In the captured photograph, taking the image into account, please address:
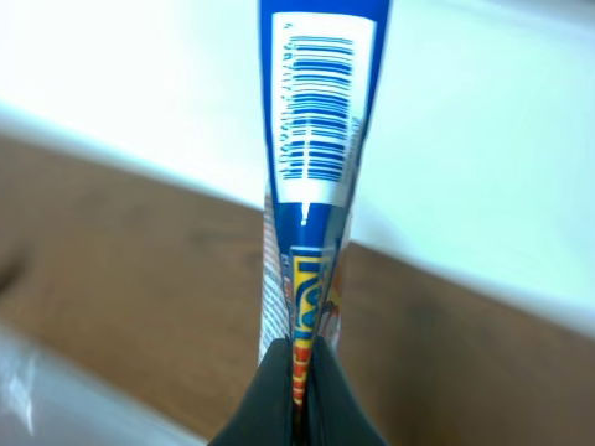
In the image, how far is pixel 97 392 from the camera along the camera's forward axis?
42.6 centimetres

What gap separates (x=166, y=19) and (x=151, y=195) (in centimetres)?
27.0

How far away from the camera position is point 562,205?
18.72 inches

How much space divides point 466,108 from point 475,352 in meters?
0.310

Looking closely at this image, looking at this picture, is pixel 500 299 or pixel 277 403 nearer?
pixel 277 403

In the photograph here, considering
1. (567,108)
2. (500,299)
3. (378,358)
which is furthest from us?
(500,299)

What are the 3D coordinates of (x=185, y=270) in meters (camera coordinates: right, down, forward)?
(-0.154, 0.066, 0.556)

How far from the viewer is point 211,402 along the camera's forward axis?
434 mm

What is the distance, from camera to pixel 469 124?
456 mm

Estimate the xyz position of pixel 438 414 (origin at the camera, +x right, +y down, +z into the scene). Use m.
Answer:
(0.161, 0.218, 0.456)

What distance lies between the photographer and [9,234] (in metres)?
0.561

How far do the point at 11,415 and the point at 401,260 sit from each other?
1.693 feet

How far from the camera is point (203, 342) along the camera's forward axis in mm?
483

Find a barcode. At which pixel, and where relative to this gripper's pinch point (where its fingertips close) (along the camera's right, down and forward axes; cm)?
(315, 148), offset (0.4, -5.0, -1.0)

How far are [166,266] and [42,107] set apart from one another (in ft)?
1.334

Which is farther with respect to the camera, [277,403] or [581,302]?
[581,302]

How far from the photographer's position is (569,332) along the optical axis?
565 millimetres

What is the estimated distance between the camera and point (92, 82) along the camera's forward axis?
24.60 inches
